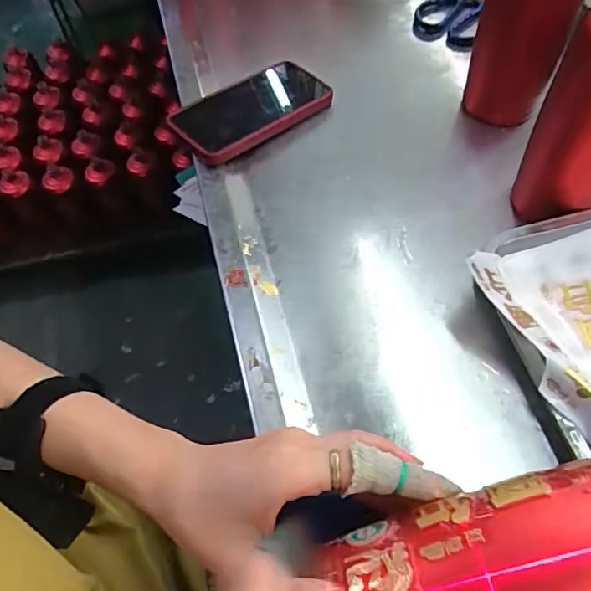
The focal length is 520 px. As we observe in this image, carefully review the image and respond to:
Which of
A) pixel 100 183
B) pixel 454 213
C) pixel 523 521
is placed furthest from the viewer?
pixel 100 183

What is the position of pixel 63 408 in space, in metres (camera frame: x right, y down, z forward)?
(-0.139, 0.070, 0.311)

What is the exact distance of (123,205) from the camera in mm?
1225

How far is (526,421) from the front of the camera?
0.36 meters

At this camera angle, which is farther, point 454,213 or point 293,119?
point 293,119

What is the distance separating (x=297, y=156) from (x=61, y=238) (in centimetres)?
89.6

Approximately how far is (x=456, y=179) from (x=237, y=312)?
254 mm

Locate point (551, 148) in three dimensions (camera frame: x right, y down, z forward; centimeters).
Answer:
(21.6, -11.9, 45.1)

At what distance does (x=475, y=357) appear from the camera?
40.0 cm

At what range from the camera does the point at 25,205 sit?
1247 millimetres

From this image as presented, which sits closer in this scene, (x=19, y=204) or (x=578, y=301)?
(x=578, y=301)

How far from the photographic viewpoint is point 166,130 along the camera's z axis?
125.9 centimetres

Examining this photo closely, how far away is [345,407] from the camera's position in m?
0.38

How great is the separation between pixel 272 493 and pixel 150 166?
1.10 metres

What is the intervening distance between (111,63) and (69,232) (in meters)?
0.48

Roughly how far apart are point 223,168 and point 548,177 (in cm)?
30.0

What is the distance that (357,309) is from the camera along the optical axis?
432 mm

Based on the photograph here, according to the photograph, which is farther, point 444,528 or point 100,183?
point 100,183

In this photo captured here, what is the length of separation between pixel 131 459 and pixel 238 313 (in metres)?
0.17

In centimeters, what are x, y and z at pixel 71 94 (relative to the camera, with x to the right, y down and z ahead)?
(-55.2, -48.3, 140.1)

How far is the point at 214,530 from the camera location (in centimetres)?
25.0

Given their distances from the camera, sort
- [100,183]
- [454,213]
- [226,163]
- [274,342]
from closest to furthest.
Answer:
[274,342] < [454,213] < [226,163] < [100,183]

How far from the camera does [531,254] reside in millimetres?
442
